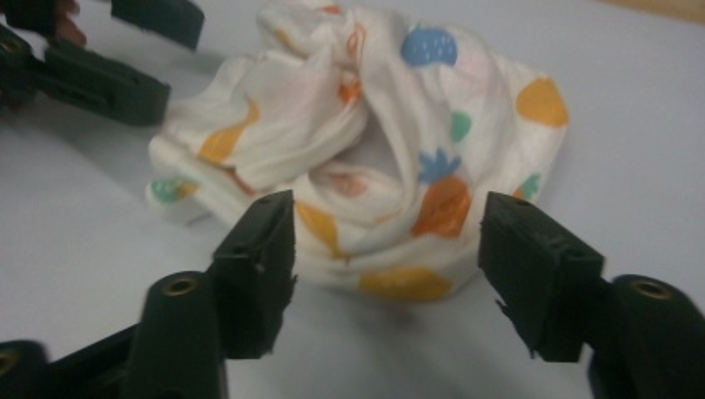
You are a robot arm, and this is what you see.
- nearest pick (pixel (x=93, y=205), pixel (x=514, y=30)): Pixel (x=93, y=205)
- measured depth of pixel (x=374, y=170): 150 millimeters
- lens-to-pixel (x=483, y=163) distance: 147 millimeters
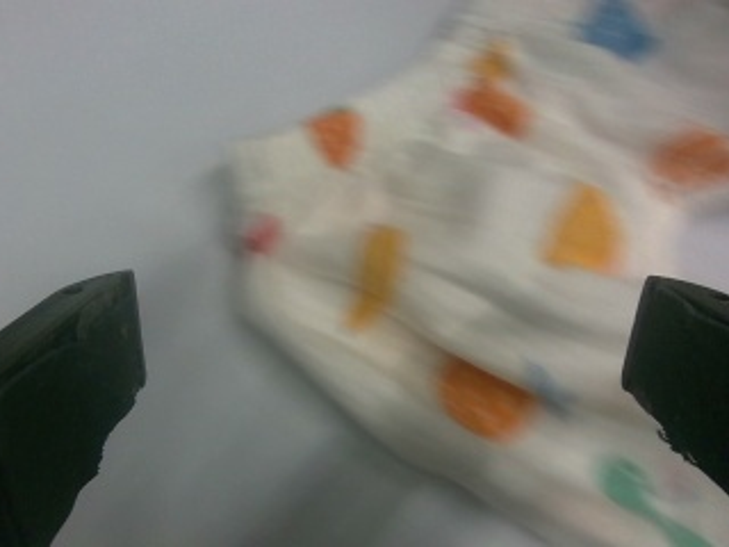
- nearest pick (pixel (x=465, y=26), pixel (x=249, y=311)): Pixel (x=249, y=311)
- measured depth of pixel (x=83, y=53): 165 millimeters
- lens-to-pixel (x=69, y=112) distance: 156 millimeters
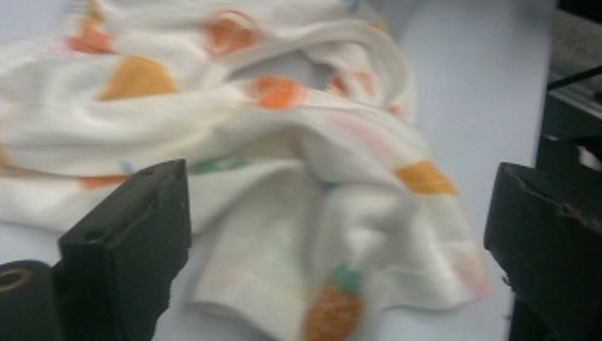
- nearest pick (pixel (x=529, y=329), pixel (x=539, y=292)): Pixel (x=539, y=292)
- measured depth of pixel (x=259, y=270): 148 millimeters
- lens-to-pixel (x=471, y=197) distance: 187 millimeters
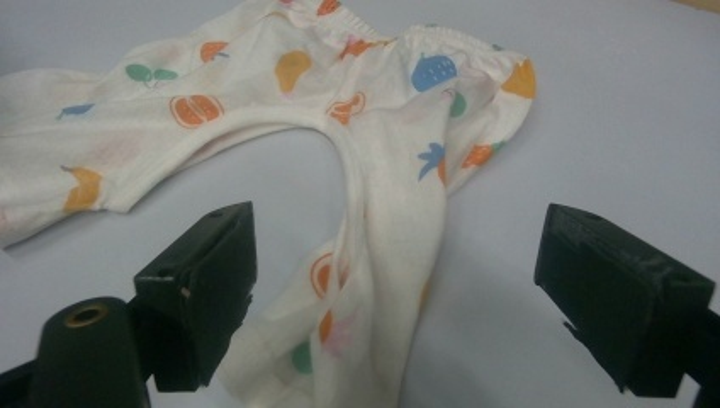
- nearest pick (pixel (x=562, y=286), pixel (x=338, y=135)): Pixel (x=562, y=286)
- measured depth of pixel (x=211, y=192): 198 millimeters
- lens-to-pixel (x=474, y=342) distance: 155 millimeters
